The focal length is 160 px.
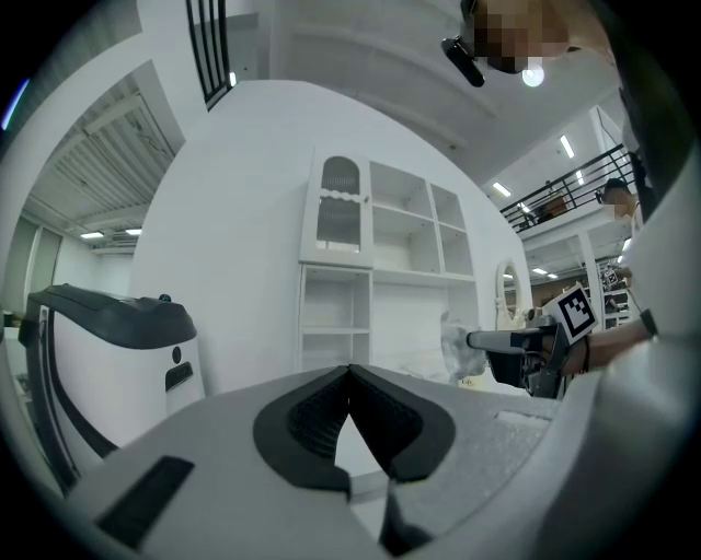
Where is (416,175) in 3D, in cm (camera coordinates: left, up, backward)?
(-42.1, 66.1, -88.8)

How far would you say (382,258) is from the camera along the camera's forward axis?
38.99 inches

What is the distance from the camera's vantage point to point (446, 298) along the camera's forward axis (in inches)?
42.33

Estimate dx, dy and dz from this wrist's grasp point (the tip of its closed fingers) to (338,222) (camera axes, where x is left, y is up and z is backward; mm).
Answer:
(51, 300, -561)

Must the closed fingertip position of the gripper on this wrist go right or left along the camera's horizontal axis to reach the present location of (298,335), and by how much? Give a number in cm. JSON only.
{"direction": "left", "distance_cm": 18.8}

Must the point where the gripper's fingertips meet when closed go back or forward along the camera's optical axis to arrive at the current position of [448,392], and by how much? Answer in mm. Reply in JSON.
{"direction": "back", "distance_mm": 44}

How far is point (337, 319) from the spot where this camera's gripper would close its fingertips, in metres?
0.759

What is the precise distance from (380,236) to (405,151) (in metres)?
1.077

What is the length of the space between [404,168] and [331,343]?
1480mm

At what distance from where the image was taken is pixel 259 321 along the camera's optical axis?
750 mm

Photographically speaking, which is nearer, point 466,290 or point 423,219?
point 423,219

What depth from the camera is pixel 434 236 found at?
84.6 cm

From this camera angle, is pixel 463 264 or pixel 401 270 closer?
pixel 401 270

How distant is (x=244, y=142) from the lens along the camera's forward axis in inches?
35.57

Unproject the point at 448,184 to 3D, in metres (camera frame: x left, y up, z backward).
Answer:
(-1.007, 0.986, -1.391)

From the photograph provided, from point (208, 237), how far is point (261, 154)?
69.4 cm

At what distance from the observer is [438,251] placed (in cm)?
81.6

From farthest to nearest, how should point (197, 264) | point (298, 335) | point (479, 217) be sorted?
point (479, 217) > point (197, 264) > point (298, 335)

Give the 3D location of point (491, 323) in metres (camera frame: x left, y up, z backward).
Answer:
(-1.278, -0.382, -1.197)

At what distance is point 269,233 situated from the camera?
33.29 inches

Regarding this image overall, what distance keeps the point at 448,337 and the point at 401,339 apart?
0.776 metres

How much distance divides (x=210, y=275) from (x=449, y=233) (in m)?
1.422

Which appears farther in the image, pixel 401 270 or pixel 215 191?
pixel 215 191

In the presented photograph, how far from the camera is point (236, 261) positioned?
0.771 metres

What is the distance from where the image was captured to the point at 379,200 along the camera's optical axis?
1.054 metres

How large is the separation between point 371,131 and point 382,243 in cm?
120.8

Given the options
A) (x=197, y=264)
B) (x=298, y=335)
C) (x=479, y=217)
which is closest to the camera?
(x=298, y=335)
